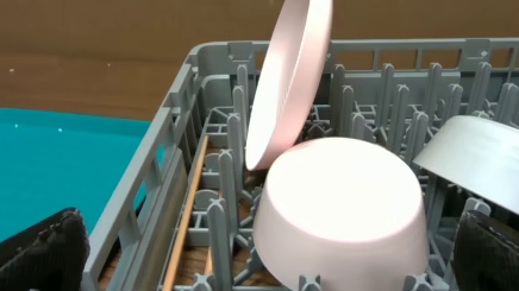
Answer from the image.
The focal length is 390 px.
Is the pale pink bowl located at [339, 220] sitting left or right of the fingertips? Right, no doubt.
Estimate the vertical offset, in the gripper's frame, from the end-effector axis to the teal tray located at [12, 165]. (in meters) It's 0.177 m down.
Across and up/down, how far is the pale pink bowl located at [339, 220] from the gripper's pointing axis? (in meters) Move 0.039 m right and 0.087 m down.
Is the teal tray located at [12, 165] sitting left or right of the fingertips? Left, no doubt.
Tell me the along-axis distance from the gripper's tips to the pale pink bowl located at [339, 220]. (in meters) Roughly 0.096 m.
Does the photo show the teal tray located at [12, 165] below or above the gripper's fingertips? In the photo, the teal tray located at [12, 165] is above the gripper's fingertips.
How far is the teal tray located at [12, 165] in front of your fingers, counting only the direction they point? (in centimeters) 26.9 cm forward.
